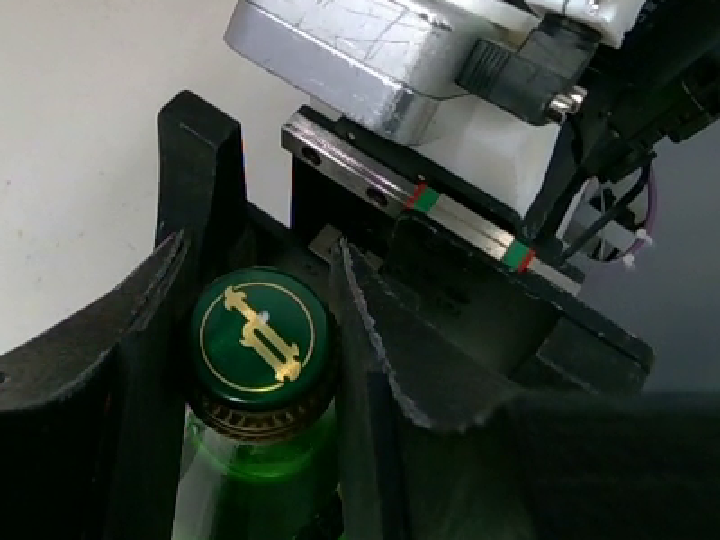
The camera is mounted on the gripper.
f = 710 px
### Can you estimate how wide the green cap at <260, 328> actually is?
2.3 centimetres.

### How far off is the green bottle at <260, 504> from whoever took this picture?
13.6 centimetres.

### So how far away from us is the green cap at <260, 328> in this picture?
11.5 centimetres.

